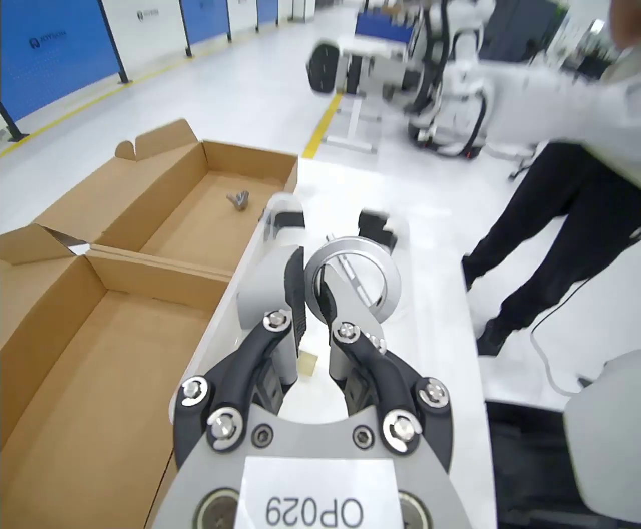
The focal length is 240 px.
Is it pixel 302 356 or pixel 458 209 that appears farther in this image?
pixel 458 209

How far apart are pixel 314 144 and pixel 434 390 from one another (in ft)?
7.480

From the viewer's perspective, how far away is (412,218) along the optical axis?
1.636 ft

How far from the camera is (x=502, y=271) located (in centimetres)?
130.9

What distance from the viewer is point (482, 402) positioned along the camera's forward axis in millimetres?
288

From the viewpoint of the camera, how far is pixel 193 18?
2.954m

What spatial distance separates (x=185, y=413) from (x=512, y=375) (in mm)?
1301

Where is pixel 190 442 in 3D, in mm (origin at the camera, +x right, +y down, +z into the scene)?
(-32, 46, 62)

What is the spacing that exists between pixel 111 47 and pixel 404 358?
397.2 centimetres

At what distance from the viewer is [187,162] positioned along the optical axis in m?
0.463

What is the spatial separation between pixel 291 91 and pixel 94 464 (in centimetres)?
340.0

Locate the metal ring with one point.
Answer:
(350, 244)

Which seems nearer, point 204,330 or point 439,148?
point 204,330

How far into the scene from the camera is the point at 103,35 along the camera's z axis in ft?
7.224

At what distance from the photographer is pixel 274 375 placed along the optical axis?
0.088 metres

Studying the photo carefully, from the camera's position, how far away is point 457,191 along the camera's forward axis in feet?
5.928

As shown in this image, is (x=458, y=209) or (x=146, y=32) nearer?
(x=458, y=209)

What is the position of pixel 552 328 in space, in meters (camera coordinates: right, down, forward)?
(1.205, 0.295, 1.120)
